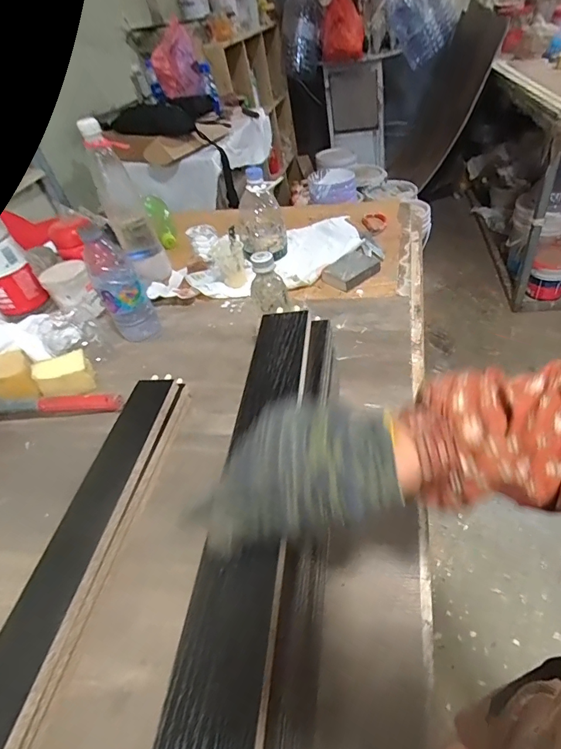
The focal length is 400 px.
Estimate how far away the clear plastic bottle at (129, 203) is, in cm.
76.9
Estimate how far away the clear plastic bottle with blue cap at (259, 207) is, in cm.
85.2
